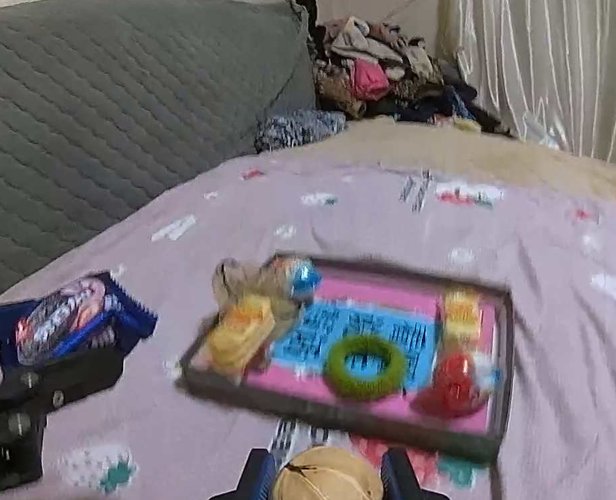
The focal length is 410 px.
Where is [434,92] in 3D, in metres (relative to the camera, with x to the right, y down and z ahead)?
(0.573, -0.780, 1.799)

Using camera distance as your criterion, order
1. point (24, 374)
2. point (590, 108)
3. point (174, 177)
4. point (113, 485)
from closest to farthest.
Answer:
point (24, 374) → point (113, 485) → point (174, 177) → point (590, 108)

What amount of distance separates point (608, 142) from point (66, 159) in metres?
2.685

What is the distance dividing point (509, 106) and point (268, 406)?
235.9cm

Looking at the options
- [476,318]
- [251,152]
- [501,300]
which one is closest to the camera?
[476,318]

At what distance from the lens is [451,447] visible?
283 millimetres

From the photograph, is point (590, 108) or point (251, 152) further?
point (590, 108)

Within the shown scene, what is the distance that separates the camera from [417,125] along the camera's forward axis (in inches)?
62.86

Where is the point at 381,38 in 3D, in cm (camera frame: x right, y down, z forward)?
(34.7, -112.0, 191.1)

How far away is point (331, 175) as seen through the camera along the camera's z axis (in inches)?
35.92

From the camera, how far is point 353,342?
391mm

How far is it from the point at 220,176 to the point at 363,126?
0.843 metres

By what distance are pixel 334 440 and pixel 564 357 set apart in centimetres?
26.1

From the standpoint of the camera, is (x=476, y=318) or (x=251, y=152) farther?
(x=251, y=152)

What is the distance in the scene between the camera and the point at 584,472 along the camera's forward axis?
23.7cm

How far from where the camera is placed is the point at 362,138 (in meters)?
1.391

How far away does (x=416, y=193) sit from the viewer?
2.615 feet

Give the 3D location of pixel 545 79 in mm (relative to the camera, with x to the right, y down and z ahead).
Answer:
(1332, -1097, 1997)

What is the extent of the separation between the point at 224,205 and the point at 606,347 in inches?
26.51

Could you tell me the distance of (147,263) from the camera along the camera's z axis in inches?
23.96

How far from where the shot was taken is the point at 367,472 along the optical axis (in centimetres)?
9.4

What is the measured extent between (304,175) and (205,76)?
1.707ft

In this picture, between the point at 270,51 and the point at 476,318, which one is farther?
the point at 270,51
